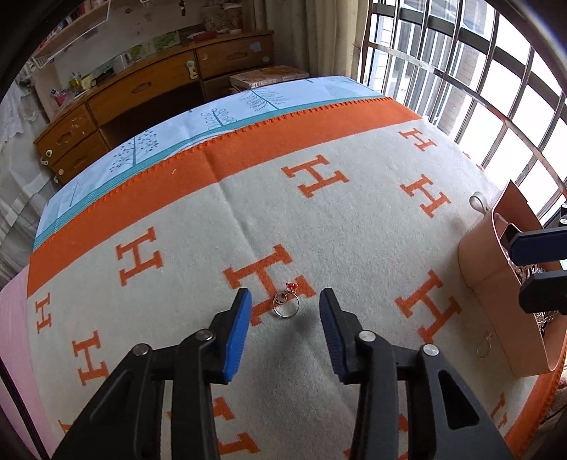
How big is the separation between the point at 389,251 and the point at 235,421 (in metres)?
0.16

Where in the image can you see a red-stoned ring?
(288, 303)

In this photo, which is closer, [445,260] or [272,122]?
[445,260]

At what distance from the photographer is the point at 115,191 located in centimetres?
19.9

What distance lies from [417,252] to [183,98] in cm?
102.3

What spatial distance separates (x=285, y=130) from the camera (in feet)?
0.76

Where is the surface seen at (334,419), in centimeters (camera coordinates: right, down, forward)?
(3.1, 10.7, 9.5)

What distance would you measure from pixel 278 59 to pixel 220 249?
3.315ft

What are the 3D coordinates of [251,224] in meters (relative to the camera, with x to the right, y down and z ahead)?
(-0.024, -0.012, 0.165)

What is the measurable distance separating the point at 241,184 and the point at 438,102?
70.5 centimetres

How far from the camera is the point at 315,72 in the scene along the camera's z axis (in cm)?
61.0

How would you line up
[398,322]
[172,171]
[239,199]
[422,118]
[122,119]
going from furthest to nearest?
[122,119] → [422,118] → [172,171] → [239,199] → [398,322]

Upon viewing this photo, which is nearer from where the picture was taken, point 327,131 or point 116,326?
point 116,326

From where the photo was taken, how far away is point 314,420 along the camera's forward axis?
9.5 cm

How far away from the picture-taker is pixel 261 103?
10.90 inches

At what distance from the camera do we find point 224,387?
4.23 inches

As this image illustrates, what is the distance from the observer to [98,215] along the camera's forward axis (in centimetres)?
18.2

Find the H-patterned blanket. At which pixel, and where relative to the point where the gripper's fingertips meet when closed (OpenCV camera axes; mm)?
[354, 219], offset (57, -51, 34)

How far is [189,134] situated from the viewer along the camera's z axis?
0.24 m
